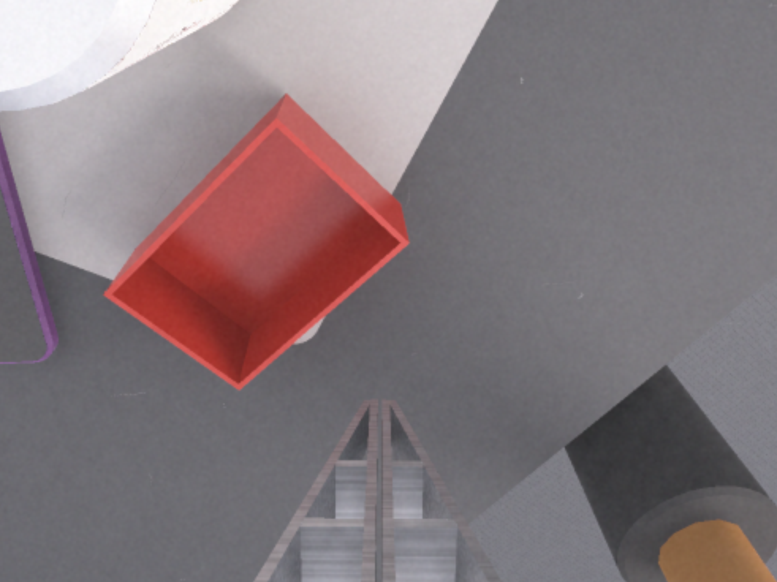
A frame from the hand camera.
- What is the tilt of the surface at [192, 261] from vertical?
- 90°.
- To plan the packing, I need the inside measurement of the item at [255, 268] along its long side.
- 0.087 m.
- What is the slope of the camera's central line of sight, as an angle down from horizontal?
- 59°.
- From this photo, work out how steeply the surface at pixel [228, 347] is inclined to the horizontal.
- 90°.
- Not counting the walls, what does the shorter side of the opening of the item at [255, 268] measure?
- 0.058 m.
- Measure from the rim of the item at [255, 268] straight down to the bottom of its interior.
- 0.034 m.
